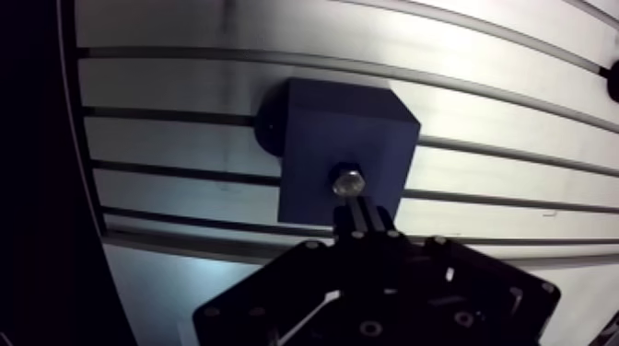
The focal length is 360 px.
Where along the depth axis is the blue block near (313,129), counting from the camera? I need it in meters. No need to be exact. 0.19 meters
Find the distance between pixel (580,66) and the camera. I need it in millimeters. 232 millimeters
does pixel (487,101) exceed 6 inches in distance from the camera Yes
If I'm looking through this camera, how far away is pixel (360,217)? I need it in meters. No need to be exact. 0.15 meters
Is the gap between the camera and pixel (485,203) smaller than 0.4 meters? Yes
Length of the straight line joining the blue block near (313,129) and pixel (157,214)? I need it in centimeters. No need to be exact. 19 centimeters
